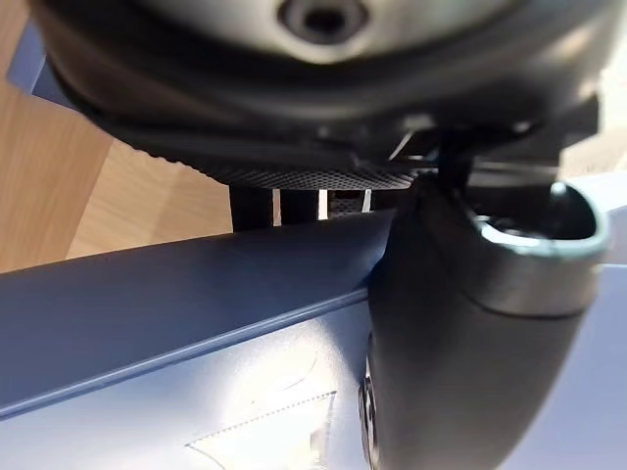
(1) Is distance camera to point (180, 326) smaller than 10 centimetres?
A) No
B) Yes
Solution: B
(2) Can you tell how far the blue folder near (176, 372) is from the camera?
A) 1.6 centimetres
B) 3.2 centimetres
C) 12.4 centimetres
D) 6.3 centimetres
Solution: D
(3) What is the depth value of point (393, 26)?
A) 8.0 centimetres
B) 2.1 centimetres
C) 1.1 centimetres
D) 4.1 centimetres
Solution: D
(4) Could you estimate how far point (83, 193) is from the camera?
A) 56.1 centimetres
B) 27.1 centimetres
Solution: A
